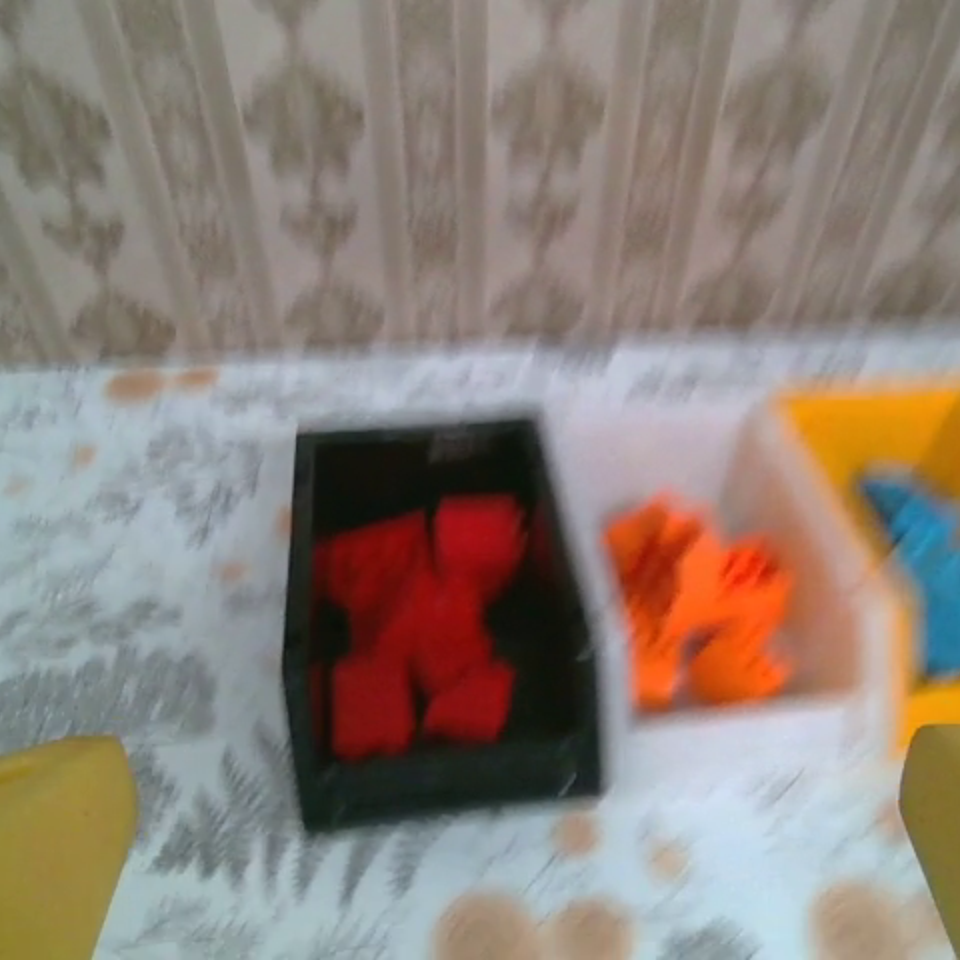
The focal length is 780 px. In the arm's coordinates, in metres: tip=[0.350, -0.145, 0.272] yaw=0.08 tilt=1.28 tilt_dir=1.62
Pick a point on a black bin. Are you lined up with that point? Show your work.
Black bin: at (361, 479)
Spot straight below the gripper: below the image
Gap right in the image ≈ -0.063 m
Gap up in the image ≈ 0.245 m
Image right, in the arm's axes = (cos(yaw), sin(yaw)) = (cos(0.08), sin(0.08)) = (0.997, 0.080)
Image up, in the arm's axes = (-sin(yaw), cos(yaw)) = (-0.080, 0.997)
Move = gap right × image right + gap up × image up = -0.063 × (0.997, 0.080) + 0.245 × (-0.080, 0.997) = (-0.082, 0.239) m
New position = tip + move = (0.350, -0.145) + (-0.082, 0.239) = (0.268, 0.094) m
Distance to move = √((-0.082)² + 0.239²) = 0.253 m
Lined up (within 0.02 m)? 0.253 ≥ 0.02, so no
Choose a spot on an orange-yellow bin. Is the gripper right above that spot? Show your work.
Orange-yellow bin: at (943, 431)
Spot straight below the gripper: below the image
Gap right in the image ≈ 0.252 m
Gap up in the image ≈ 0.286 m
Image right, in the arm's axes = (cos(yaw), sin(yaw)) = (cos(0.08), sin(0.08)) = (0.997, 0.080)
Image up, in the arm's axes = (-sin(yaw), cos(yaw)) = (-0.080, 0.997)
Move = gap right × image right + gap up × image up = 0.252 × (0.997, 0.080) + 0.286 × (-0.080, 0.997) = (0.228, 0.305) m
New position = tip + move = (0.350, -0.145) + (0.228, 0.305) = (0.578, 0.160) m
Distance to move = √(0.228² + 0.305²) = 0.381 m
Lined up (within 0.02 m)? 0.381 ≥ 0.02, so no
